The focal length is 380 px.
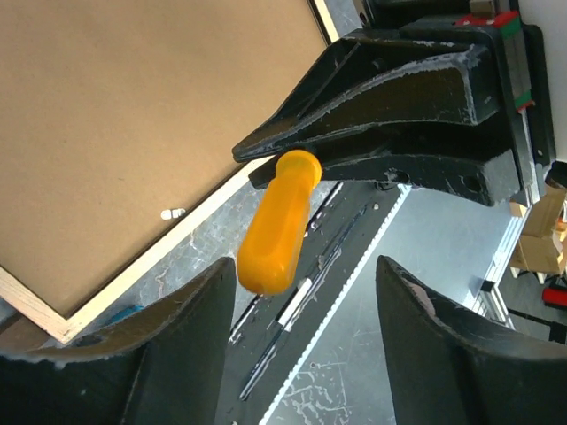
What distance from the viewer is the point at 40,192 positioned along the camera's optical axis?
0.312 meters

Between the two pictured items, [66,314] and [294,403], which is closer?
[66,314]

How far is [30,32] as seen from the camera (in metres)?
0.299

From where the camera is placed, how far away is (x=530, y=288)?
2.445 metres

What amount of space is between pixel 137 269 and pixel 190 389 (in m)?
0.285

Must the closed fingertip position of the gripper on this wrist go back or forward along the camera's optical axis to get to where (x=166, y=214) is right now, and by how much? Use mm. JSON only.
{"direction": "forward", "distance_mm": 226}

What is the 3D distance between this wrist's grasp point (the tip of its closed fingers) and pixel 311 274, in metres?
0.372

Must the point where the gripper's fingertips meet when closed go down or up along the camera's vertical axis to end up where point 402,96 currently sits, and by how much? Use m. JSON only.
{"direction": "up", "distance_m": 0.059}

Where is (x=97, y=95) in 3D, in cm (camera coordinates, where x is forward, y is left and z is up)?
(33.0, 15.5, 9.8)

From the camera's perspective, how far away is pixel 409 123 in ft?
0.516

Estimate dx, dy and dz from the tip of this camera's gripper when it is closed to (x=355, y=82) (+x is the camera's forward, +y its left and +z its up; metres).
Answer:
(0.021, -0.024, 0.077)

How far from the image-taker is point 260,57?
422 millimetres

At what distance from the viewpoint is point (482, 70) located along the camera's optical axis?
4.23 inches

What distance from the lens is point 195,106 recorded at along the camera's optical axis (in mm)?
382

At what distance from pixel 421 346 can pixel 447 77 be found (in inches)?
3.07

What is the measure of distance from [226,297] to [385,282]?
0.052 metres

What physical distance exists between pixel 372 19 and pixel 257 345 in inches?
15.64

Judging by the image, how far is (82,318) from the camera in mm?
330

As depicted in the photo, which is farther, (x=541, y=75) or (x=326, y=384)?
(x=326, y=384)

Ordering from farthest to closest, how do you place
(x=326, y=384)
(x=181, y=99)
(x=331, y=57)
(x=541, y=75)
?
(x=326, y=384) > (x=181, y=99) > (x=331, y=57) > (x=541, y=75)

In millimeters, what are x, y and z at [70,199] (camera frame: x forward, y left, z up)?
(325, 174, 11)

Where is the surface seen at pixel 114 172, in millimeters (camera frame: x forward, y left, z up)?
(343, 146, 35)

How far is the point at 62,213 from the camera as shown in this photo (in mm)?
323

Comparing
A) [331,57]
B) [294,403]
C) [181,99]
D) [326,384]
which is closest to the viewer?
[331,57]

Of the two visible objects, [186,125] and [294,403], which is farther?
[294,403]

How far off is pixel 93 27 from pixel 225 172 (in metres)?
0.170

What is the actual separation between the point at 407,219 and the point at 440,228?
111 mm
